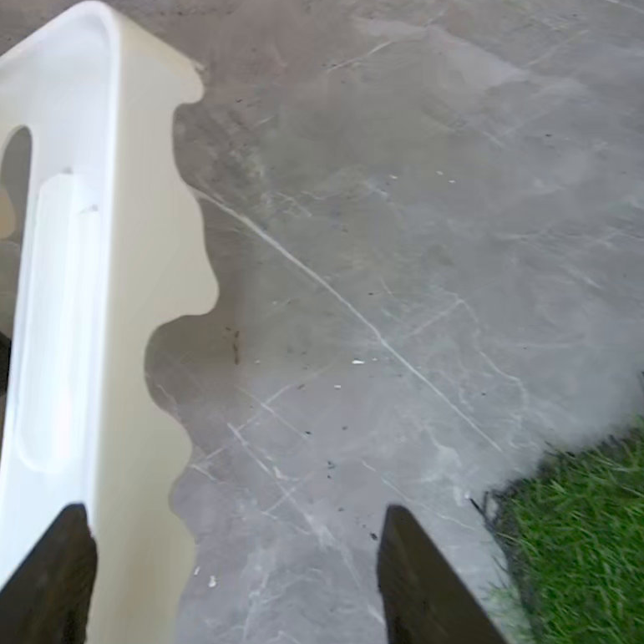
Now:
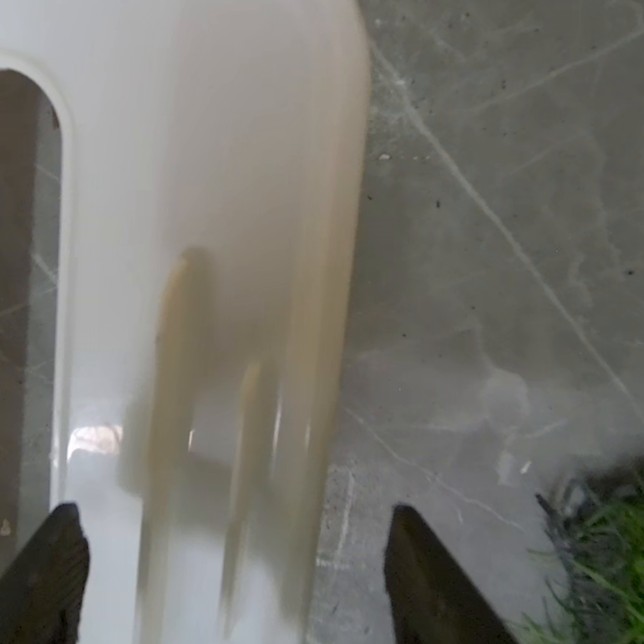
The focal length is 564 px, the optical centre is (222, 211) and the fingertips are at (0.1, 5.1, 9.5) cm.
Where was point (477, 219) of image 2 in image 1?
[417, 380]
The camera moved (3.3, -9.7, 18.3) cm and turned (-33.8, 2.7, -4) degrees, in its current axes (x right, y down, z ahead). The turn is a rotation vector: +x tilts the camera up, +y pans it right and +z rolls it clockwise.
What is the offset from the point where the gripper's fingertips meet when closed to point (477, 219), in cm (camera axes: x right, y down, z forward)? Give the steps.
Match in image 1: (417, 380)
Lens distortion: small, but non-square pixels can throw off triangulation
Depth ≈ 13.0 cm
Right of the camera = (x - centre x) · depth / focal length = (477 - 222) · 13.0 / 564 = 5.9 cm
Down from the camera = (y - centre y) · depth / focal length = (219 - 211) · 13.0 / 564 = 0.2 cm
From the fingertips = (right, down, depth) - fingertips = (5.9, 0.2, 13.0) - (0.1, 5.1, 9.5) = (5.8, -4.9, 3.5) cm
Between the fingers? no
